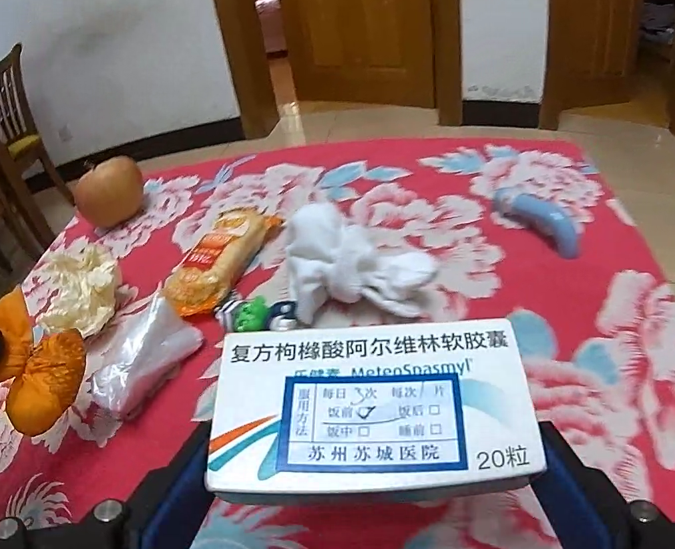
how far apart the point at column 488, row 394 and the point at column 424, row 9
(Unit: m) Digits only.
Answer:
1.88
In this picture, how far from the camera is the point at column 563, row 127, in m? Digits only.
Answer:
1.61
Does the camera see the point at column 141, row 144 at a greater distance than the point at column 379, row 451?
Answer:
yes
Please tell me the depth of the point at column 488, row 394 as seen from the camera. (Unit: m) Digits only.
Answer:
0.10
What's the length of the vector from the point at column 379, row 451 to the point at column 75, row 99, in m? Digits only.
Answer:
2.40
